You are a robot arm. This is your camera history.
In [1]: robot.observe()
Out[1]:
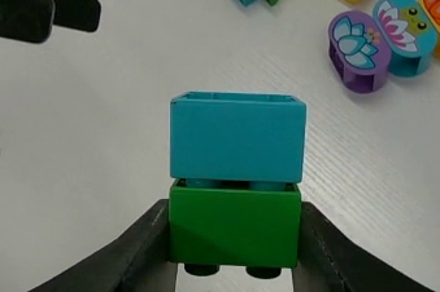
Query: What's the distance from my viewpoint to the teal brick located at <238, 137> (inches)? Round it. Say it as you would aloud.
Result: Five inches.
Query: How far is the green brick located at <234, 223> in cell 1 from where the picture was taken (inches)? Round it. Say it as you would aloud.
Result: Five inches.
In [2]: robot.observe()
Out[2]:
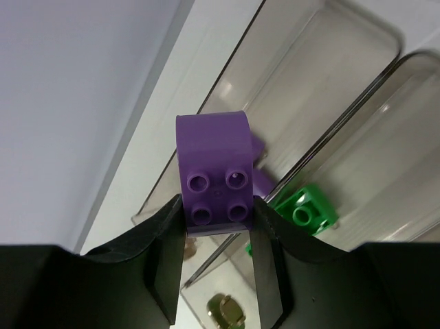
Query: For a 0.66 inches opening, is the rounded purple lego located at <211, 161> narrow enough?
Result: Nope.
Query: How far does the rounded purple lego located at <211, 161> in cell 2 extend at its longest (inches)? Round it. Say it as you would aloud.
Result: Two inches.
